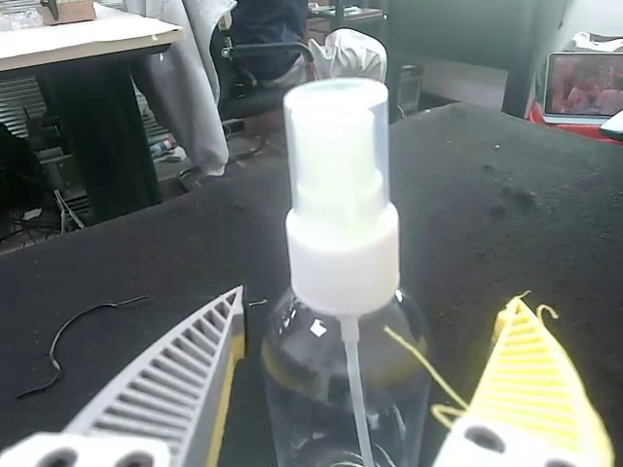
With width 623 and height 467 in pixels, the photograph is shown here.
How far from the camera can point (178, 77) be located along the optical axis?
164.4 centimetres

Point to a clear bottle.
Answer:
(341,380)

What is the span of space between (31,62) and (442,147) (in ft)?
3.905

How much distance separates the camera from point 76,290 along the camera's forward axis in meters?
0.267

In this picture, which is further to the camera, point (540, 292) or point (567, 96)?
point (567, 96)

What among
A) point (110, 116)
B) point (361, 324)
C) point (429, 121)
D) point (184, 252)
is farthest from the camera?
point (110, 116)

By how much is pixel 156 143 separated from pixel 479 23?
1.718 metres

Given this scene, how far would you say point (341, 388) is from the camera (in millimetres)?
96

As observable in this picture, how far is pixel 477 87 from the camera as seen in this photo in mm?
2168

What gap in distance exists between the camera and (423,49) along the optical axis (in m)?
2.015

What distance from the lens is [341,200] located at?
3.07 inches

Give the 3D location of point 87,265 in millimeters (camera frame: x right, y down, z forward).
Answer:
(-138, 24, 288)

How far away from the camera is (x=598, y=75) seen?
1284 millimetres

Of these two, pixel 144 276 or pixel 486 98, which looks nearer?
pixel 144 276

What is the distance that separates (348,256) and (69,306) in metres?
0.227

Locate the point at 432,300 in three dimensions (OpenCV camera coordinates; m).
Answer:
(0.074, 0.040, 0.247)

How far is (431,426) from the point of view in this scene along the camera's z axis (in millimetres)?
180

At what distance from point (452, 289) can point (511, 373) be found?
167mm
